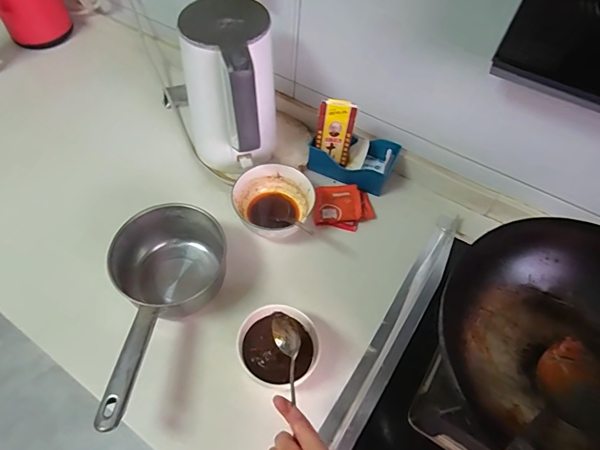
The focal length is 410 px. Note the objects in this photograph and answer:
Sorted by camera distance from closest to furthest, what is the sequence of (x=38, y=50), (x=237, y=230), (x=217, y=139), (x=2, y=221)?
(x=237, y=230) < (x=217, y=139) < (x=38, y=50) < (x=2, y=221)

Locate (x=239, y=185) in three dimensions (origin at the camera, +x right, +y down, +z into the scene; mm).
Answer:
(-95, -61, 626)

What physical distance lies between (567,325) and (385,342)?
218mm

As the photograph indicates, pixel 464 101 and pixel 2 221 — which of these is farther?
pixel 2 221

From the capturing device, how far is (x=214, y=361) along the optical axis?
21.39 inches

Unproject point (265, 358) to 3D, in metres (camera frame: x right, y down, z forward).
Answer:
(-0.045, 0.171, 0.517)

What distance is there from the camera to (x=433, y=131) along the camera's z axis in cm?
67.8

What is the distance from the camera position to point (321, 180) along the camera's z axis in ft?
2.360

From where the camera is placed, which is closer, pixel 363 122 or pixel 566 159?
pixel 566 159

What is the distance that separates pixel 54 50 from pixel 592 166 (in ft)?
3.393

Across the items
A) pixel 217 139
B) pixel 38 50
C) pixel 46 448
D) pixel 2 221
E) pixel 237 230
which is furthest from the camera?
pixel 46 448

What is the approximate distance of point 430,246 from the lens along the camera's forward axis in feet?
2.119

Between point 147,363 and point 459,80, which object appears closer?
point 147,363

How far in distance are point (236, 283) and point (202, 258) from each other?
6.7 cm

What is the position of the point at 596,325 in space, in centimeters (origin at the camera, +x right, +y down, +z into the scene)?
(34.7, 11.8, 50.3)

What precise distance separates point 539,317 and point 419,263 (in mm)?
167

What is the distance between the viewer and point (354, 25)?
63.1 centimetres

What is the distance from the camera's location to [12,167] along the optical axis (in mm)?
909

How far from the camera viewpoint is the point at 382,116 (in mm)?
699

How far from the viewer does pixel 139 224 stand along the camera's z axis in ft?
1.825

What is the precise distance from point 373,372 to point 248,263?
0.742 feet

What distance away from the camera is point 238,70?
0.490 m

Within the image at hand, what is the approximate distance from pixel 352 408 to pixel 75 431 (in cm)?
96.2
